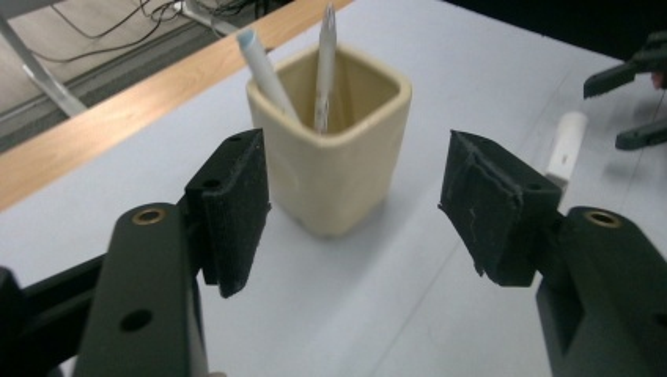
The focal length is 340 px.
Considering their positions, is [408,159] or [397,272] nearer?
[397,272]

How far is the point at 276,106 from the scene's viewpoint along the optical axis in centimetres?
20.6

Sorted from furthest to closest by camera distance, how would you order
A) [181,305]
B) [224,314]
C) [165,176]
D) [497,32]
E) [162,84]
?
[497,32] > [162,84] > [165,176] > [224,314] > [181,305]

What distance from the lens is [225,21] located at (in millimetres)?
1693

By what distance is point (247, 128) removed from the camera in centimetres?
33.6

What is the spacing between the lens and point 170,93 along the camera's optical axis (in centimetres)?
40.0

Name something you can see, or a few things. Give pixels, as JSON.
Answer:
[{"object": "cup", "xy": [334, 137]}]

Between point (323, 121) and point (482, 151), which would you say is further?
point (323, 121)

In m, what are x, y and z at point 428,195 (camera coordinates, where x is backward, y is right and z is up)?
(-0.289, 0.080, -0.006)

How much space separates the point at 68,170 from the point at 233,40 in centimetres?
26.4

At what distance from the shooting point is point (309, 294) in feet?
0.776

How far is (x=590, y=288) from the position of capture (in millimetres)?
61

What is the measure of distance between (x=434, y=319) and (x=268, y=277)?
0.387 feet

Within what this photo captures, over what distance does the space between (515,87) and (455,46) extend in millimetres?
96

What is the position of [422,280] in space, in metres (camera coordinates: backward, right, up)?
(-0.243, 0.063, -0.066)

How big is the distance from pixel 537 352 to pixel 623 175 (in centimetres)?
19.9

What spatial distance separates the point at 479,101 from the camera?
1.202 feet

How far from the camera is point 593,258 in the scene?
0.064 m
